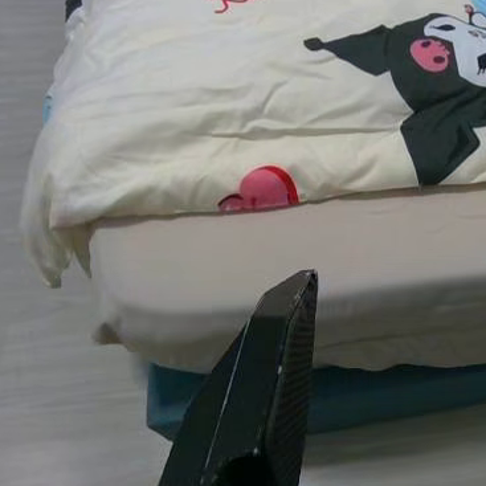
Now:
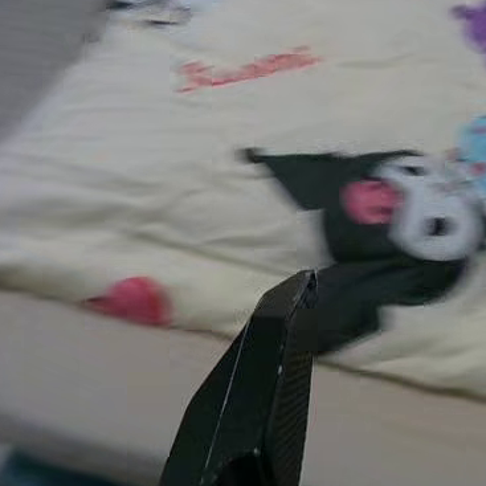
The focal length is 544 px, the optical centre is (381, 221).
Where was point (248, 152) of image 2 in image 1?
[309, 43]
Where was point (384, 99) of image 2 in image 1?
out of view
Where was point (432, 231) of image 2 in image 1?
[481, 65]
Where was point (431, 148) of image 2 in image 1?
[449, 9]
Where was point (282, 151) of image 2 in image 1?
[335, 36]
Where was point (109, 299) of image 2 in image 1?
[239, 195]
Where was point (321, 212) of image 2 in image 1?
[389, 75]
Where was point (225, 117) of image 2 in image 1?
[269, 24]
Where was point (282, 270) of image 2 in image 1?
[377, 128]
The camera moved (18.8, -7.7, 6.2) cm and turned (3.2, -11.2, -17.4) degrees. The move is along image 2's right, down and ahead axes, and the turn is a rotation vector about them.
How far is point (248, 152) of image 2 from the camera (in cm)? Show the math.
In image 1: (309, 43)
Lens distortion: small
Without the rotation = (309, 43) rotated by (-3.2, 11.2, 17.4) degrees = (466, 78)
Disparity in x = 466 - 248 = 218 px
Pixels from centre = 466 - 381 = 85 px
Depth = (focal length · move right - pixels from centre · move ahead) / disparity = (544 · 18.8 - 85 · 6.2) / 218 = (10227.2 - 527) / 218 = 9700.2 / 218 = 44.5 cm
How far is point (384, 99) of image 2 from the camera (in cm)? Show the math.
In image 1: out of view, so can't triangulate
Depth by eye ≈ 50.9 cm
